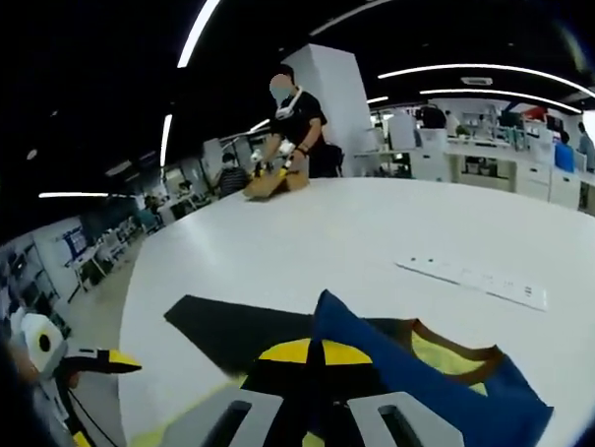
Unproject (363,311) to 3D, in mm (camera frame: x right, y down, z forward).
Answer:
(93, 125, 268)

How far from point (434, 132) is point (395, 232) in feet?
6.436

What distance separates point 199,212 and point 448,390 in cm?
160.8

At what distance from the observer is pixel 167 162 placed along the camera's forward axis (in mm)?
4771

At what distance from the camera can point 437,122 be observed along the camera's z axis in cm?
311.4

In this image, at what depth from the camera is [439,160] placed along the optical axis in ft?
5.519

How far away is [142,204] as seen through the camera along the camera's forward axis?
14.871 ft

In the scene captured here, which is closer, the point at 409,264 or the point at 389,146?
the point at 409,264

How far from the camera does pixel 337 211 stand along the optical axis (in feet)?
2.190

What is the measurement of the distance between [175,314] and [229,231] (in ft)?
1.459

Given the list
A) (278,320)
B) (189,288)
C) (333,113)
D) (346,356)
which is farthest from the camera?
(333,113)

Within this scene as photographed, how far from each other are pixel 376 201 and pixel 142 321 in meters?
0.777

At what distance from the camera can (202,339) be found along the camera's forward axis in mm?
284

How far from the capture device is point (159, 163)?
4.773 m

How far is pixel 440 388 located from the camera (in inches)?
4.44

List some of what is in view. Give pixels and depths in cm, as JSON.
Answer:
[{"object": "flat white strip", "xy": [479, 278], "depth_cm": 23.4}, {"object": "blue sleeve", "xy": [430, 398], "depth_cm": 10.8}, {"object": "grey sleeve", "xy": [233, 329], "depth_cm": 29.6}, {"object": "person", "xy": [297, 117], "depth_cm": 128.3}, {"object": "brown-edged collar", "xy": [459, 349], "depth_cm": 15.1}, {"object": "cardboard box", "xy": [272, 183], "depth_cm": 110.2}]

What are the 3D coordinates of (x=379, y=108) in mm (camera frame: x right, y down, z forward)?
(2309, -3452, 5160)

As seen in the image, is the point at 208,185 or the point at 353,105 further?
the point at 208,185
